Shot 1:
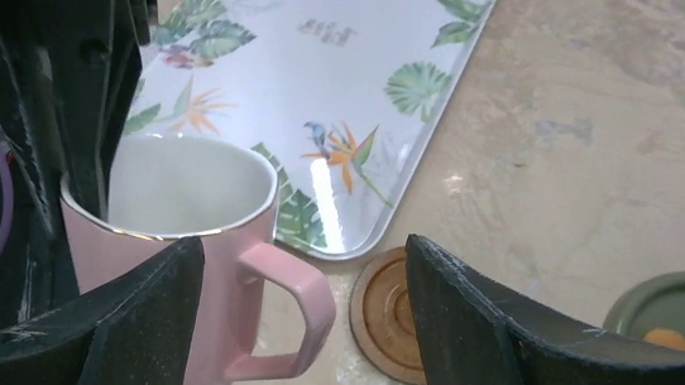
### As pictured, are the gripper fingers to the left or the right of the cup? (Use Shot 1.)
right

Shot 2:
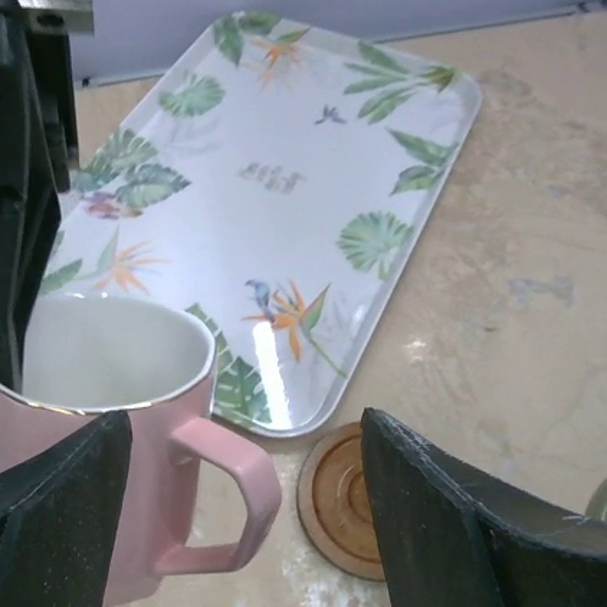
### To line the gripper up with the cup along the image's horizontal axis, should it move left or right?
left

